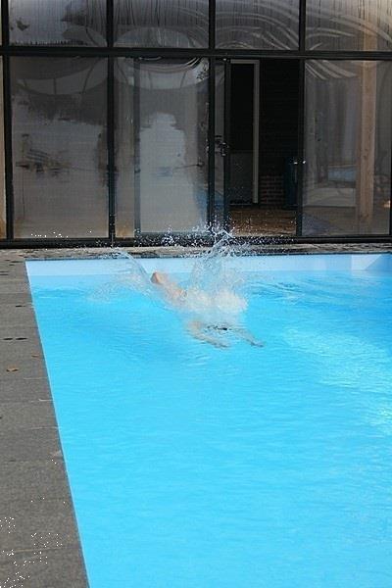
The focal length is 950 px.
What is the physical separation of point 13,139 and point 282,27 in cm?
301

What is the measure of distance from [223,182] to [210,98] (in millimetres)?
891

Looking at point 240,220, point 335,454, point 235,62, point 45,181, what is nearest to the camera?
point 335,454

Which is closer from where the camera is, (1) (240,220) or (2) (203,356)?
(2) (203,356)

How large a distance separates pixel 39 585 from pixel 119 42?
26.2ft

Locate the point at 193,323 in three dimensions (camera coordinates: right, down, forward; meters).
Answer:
(-0.02, 0.21, 6.71)

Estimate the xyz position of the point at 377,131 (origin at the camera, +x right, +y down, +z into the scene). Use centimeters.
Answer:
(195, -174, 1014)

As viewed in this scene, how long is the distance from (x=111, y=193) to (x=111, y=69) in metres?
1.25

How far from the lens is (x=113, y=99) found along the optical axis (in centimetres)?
961

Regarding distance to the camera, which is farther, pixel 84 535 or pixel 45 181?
pixel 45 181

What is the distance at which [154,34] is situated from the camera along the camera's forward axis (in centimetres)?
957

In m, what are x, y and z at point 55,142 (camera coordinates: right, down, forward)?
(-1.43, -1.54, 9.61)

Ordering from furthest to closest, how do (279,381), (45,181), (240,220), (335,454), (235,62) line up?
(235,62) > (240,220) > (45,181) > (279,381) > (335,454)

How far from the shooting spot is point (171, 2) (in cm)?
955

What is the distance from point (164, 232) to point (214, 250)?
63cm

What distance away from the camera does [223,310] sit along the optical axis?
7.27 metres

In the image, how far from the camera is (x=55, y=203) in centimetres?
969

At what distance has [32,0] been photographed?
30.6ft

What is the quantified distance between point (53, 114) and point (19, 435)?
6.64 metres

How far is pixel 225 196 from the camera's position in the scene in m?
10.0

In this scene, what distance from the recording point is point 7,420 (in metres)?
3.58

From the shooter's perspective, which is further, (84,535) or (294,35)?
(294,35)

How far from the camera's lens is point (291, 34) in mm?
9844
